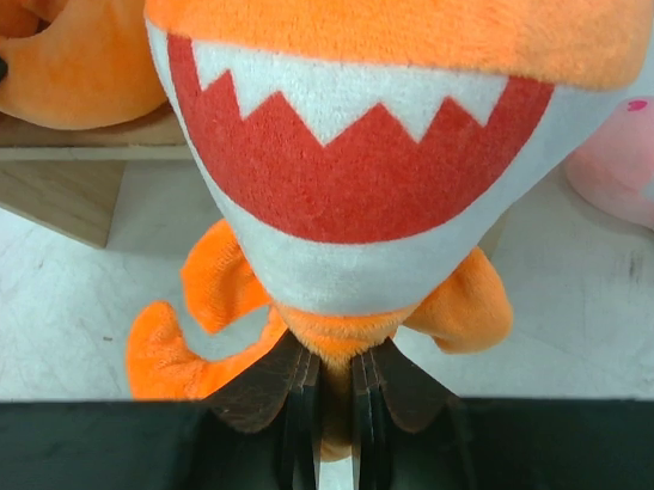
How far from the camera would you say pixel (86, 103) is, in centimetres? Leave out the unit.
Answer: 22.8
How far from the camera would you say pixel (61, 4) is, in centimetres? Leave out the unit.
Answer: 26.6
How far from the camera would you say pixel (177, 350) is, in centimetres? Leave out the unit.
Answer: 15.5
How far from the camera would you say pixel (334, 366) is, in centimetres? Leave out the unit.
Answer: 10.8
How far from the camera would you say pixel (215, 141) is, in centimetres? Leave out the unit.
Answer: 9.4
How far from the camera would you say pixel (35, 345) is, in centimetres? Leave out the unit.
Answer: 47.9
